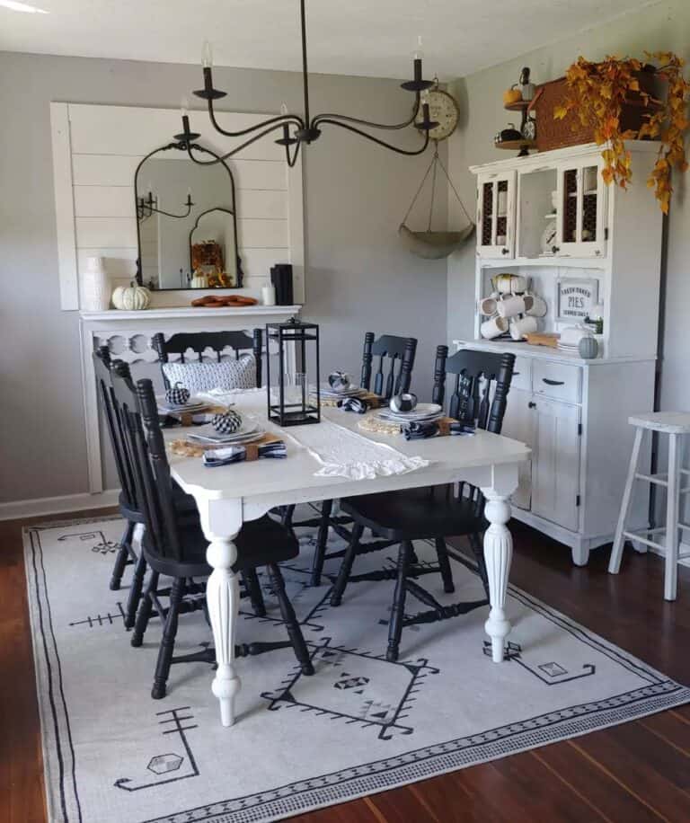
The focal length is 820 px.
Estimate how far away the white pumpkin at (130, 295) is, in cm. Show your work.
Edges: (111, 297), (151, 297)
Physical size ≈ 21.6 cm
Size in pixels = 151 - 111 = 40 px
Depth = focal length · physical size / size in pixels = 820 · 21.6 / 40 = 442.8 cm
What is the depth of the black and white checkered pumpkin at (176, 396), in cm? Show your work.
Edges: (166, 394), (190, 394)
Physical size ≈ 9.7 cm
Size in pixels = 190 - 166 = 24 px
Depth = focal length · physical size / size in pixels = 820 · 9.7 / 24 = 331.4 cm
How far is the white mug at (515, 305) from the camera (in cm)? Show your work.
Edges: (496, 306), (533, 304)
Physical size ≈ 19.1 cm
Size in pixels = √((533 - 496)² + (306 - 304)²) = 37 px
Depth = focal length · physical size / size in pixels = 820 · 19.1 / 37 = 423.3 cm
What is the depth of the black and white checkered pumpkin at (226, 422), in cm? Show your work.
Edges: (210, 422), (242, 422)
Physical size ≈ 10.7 cm
Size in pixels = 242 - 210 = 32 px
Depth = focal length · physical size / size in pixels = 820 · 10.7 / 32 = 274.2 cm
